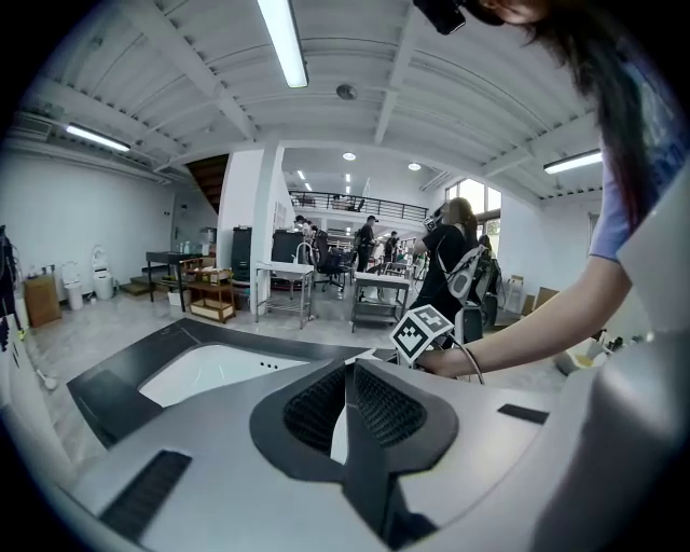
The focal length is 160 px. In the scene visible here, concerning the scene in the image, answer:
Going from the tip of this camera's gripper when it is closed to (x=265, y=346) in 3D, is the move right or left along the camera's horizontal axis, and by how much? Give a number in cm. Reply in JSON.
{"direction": "left", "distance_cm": 27.2}

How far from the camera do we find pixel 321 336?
6.512 feet

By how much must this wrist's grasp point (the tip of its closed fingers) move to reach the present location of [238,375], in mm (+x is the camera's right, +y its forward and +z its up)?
(-289, 229, -199)

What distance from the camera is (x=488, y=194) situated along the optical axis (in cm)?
364.9

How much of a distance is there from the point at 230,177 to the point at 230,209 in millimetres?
567

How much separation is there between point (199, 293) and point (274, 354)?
2708 mm

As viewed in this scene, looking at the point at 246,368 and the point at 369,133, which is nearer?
the point at 246,368

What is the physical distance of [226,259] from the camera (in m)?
2.475

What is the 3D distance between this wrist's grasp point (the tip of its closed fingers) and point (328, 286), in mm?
3255

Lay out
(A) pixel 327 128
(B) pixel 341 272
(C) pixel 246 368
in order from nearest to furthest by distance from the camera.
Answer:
(C) pixel 246 368, (A) pixel 327 128, (B) pixel 341 272

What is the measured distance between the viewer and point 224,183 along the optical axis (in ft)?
7.071

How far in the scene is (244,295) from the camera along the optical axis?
7.319 ft

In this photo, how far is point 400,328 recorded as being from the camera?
0.288 metres

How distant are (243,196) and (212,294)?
1.824 m

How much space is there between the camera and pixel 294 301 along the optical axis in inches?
94.09

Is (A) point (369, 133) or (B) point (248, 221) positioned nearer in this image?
(A) point (369, 133)

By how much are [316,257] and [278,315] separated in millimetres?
1274

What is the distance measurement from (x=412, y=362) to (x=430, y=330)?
65mm

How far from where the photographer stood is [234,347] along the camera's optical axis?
426 millimetres

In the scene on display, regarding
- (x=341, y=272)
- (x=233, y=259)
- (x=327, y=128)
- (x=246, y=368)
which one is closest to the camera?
(x=246, y=368)

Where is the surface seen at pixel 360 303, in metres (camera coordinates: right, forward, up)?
(0.183, 2.236, -0.351)

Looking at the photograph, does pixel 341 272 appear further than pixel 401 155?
Yes

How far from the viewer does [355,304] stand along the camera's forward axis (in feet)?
7.242

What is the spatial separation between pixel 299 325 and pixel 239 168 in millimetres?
2907

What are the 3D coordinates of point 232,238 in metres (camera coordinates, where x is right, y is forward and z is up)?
(-2.047, 2.511, 0.703)

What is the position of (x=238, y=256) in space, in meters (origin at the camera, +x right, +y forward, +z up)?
(-1.848, 2.466, 0.379)

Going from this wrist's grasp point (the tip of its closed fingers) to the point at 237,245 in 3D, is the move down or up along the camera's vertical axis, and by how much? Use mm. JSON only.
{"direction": "up", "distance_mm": 613}
